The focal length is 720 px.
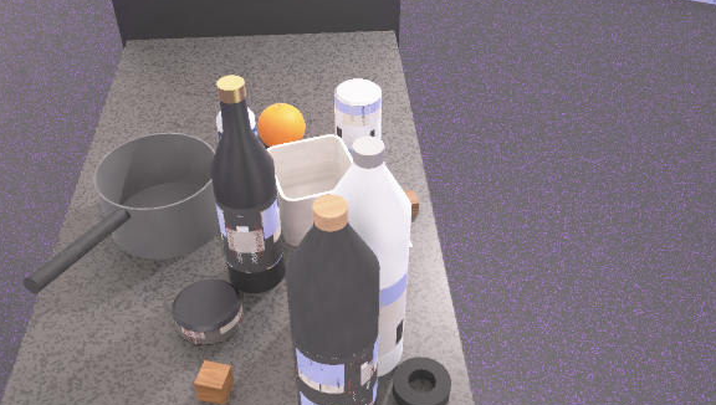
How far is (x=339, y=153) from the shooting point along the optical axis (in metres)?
1.073

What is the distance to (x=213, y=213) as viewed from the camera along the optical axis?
1.004m

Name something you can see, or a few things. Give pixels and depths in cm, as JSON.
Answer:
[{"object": "block", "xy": [214, 383], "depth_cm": 80.6}, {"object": "pot", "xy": [147, 185], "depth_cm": 110.0}, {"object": "bottle", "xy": [246, 196], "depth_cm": 83.7}]

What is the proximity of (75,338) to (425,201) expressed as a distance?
52.2cm

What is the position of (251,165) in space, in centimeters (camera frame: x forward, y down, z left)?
(82.2, -4.2, 12.2)

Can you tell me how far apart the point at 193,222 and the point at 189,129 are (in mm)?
298

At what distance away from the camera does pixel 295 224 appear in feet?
3.235

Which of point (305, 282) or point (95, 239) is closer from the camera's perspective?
point (305, 282)

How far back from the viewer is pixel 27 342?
88.9cm

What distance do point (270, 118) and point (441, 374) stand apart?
1.668 ft

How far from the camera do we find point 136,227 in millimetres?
955

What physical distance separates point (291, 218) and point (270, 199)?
0.395 feet

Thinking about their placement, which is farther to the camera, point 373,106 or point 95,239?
point 373,106

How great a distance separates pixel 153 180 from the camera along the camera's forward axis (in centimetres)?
110.1

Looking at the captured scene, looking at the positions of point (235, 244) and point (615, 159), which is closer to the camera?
point (235, 244)

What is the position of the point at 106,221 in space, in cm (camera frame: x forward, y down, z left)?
(90.5, 2.4, 31.8)

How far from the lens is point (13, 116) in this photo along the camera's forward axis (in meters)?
2.578

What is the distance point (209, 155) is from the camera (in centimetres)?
104.5
